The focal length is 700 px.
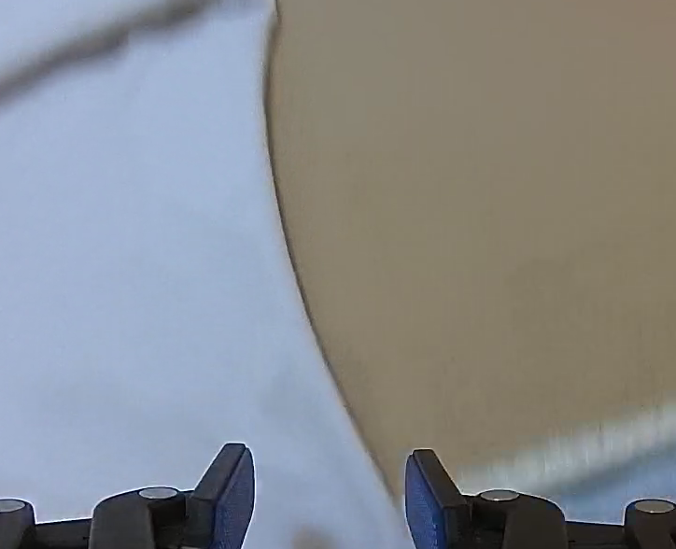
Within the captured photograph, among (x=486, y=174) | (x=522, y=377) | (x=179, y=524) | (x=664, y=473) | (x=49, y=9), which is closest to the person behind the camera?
(x=179, y=524)

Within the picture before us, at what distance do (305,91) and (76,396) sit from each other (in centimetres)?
16.2

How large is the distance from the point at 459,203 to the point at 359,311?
2.11 inches

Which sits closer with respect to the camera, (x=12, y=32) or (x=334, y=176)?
(x=334, y=176)

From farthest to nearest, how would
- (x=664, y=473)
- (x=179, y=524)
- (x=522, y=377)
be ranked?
(x=522, y=377) → (x=664, y=473) → (x=179, y=524)

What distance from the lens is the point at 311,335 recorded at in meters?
0.229

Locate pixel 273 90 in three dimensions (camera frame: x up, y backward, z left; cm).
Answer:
(8.4, -31.1, 2.9)

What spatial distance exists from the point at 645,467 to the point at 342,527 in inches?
3.42

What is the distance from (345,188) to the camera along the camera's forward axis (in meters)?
0.265

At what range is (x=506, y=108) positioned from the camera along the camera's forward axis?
26.6 centimetres

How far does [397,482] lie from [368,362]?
0.042 m

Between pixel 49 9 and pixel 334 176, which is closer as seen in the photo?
pixel 334 176

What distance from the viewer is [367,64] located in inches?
11.95

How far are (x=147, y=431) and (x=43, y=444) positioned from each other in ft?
0.152

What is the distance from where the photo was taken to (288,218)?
0.866 ft

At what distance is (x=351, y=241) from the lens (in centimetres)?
25.0

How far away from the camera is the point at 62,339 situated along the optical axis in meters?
0.261

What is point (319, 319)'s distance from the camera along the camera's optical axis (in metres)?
0.234

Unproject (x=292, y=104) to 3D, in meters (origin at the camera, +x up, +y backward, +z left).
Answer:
(0.075, -0.302, 0.020)

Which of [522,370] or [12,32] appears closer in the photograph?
[522,370]

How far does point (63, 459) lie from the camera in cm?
23.1

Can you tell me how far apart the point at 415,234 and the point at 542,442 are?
0.286 ft

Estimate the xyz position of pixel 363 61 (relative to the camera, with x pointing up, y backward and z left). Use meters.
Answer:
(0.096, -0.305, -0.011)
